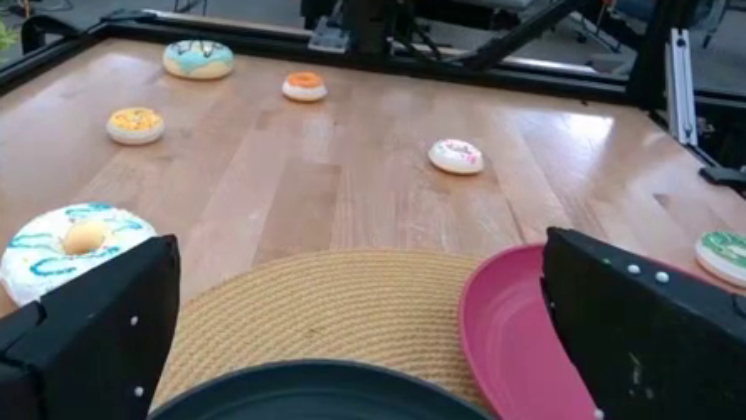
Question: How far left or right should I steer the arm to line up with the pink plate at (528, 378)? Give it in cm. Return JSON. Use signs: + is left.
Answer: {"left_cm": -10.5}

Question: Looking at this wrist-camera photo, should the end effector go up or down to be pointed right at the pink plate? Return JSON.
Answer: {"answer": "down"}

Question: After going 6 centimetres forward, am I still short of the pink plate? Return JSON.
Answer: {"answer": true}

